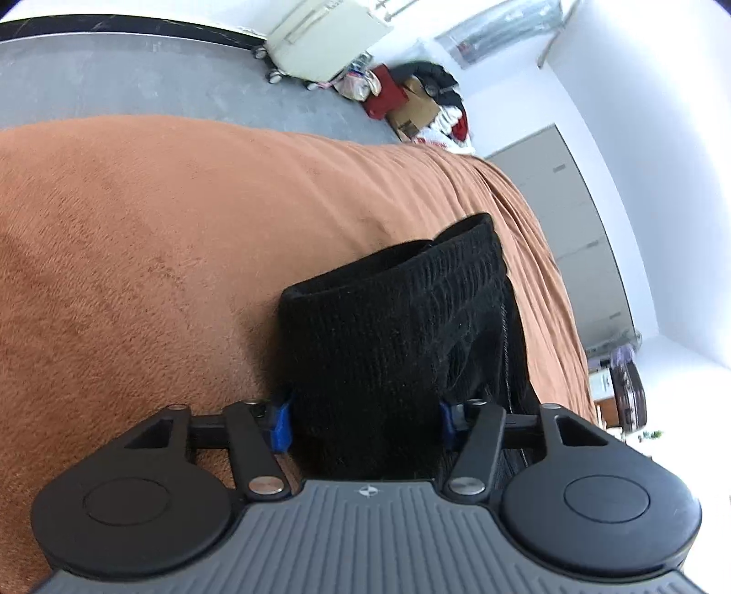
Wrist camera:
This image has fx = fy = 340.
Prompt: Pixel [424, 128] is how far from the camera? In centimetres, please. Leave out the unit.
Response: 190

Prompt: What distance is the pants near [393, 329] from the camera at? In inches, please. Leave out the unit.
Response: 5

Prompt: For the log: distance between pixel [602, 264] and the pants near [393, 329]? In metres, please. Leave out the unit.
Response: 3.81

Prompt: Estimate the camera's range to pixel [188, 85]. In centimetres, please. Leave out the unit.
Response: 84

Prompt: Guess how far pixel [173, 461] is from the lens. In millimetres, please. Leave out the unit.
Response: 63

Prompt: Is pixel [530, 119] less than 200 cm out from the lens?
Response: No

